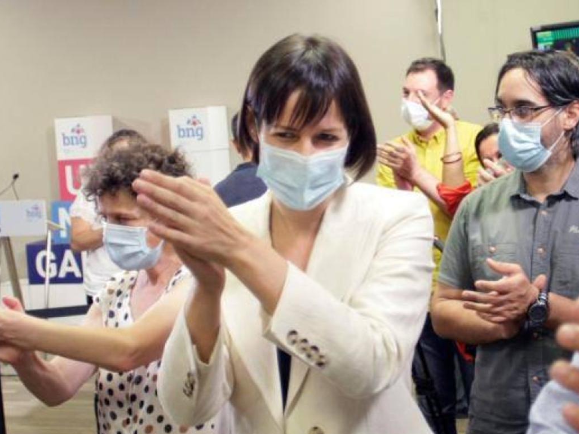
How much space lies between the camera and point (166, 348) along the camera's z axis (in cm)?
125

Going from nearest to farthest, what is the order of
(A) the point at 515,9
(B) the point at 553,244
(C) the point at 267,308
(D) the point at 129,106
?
(C) the point at 267,308 < (B) the point at 553,244 < (A) the point at 515,9 < (D) the point at 129,106

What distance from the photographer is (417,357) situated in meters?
3.10

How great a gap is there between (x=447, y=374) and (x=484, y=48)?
307 cm

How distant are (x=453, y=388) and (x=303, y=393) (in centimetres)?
244

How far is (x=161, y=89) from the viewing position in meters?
6.70

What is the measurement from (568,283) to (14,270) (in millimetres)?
3825

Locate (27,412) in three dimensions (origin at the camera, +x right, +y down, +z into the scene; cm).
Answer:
(-158, 118, 479)

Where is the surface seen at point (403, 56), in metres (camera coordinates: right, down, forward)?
(0.88, -1.24, 6.08)

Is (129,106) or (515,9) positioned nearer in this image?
(515,9)

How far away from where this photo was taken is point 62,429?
4.44m

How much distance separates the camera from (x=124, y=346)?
1.62 meters

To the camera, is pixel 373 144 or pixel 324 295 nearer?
pixel 324 295

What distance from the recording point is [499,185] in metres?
2.06

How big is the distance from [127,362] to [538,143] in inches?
45.9

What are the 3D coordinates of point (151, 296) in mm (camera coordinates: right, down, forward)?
(-329, 191, 1891)

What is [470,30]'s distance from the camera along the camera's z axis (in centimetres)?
581

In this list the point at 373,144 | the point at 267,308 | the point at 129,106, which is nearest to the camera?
the point at 267,308

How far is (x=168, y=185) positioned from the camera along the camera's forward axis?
1011 mm

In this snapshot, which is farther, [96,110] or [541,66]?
[96,110]

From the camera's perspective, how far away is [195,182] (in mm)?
1042

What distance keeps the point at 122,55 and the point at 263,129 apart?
225 inches

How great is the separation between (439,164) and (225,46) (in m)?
3.25
